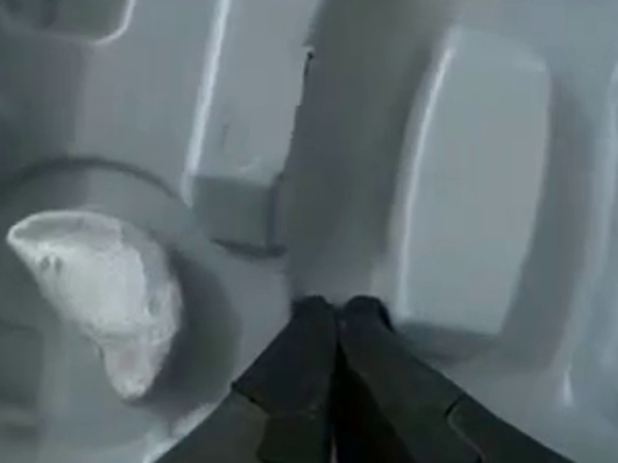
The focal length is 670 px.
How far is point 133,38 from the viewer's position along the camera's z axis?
5.05 inches

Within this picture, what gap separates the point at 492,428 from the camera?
68 mm

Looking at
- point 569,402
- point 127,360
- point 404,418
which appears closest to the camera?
point 404,418

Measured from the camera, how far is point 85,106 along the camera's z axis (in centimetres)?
12.8

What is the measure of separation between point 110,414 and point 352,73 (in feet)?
0.277

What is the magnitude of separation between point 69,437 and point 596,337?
0.367 feet

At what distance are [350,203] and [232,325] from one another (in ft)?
0.115

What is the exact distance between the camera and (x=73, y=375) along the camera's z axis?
0.426 feet

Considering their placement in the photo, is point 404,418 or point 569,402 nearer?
point 404,418

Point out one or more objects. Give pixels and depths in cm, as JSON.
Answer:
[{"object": "white crumpled scrap", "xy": [102, 288], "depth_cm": 11.9}]

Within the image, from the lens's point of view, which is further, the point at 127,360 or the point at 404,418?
the point at 127,360

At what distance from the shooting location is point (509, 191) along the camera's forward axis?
0.138m

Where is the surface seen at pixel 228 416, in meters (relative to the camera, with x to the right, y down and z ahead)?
(-0.008, 0.019, 0.069)

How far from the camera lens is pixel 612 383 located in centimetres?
14.4

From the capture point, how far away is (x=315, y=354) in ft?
0.282

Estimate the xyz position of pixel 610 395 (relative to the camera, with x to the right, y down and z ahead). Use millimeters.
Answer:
(63, 34, 143)

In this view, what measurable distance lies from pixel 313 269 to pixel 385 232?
1.7 cm

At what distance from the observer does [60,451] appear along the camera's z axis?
12.9 cm
